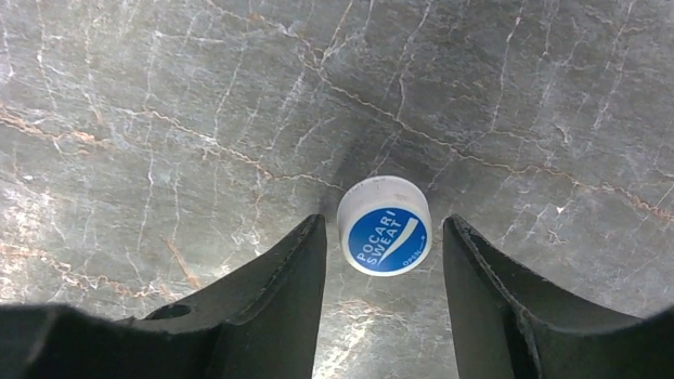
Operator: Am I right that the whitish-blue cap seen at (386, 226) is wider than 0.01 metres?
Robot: yes
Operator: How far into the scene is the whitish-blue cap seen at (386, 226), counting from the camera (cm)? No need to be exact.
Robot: 14 centimetres
